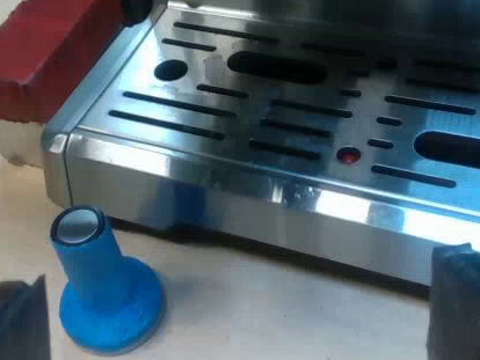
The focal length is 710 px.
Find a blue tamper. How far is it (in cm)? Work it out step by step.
Pixel: (113, 293)
Opposite edges: (66, 283), (155, 274)
Size in pixels = √((155 - 66)² + (283 - 274)²) = 89 px
Actual size ≈ 4.3 cm
Distance = focal length · actual size / size in pixels = 710 · 4.3 / 89 = 34.3 cm
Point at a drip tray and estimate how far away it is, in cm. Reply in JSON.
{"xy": [357, 153], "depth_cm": 32.7}
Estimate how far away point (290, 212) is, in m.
0.317
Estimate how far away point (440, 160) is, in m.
0.333
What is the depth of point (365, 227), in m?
0.303
